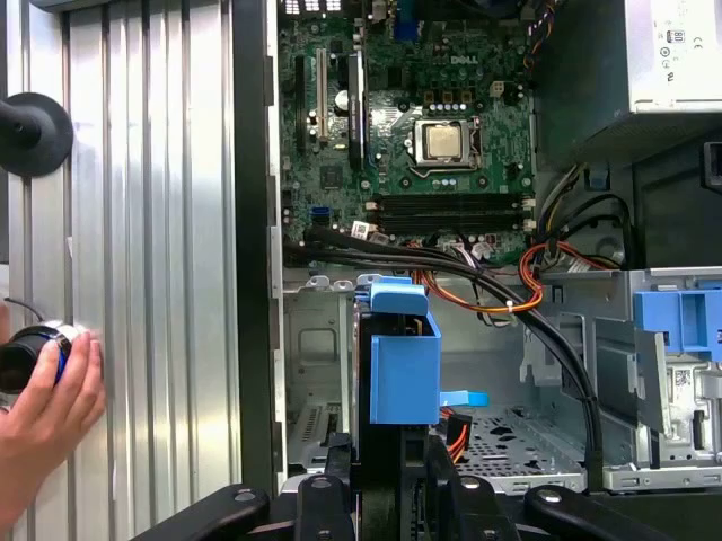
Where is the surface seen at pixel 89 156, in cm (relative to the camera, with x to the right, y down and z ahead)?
(-27.0, -11.9, 43.8)

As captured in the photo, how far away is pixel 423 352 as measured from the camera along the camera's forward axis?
123 millimetres

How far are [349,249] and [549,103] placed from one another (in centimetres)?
23.7

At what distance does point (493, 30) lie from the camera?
17.08 inches

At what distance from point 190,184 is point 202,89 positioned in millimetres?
96

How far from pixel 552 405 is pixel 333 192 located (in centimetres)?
28.4

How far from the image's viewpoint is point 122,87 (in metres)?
0.442

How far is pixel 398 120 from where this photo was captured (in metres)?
0.431

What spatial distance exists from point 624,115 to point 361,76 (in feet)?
0.645

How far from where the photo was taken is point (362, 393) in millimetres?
131

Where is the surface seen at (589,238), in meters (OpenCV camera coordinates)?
(0.227, -0.038, 0.442)

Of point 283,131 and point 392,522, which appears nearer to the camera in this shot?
point 392,522

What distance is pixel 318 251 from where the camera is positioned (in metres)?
0.369

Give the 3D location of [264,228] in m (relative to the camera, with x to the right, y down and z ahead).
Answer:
(-0.058, -0.029, 0.269)

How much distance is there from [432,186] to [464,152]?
44 mm

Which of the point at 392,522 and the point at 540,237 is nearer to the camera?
the point at 392,522

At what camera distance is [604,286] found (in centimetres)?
31.7

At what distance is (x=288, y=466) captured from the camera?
0.278 metres

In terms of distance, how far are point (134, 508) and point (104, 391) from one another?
12.0 cm

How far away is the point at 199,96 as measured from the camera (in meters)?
0.442
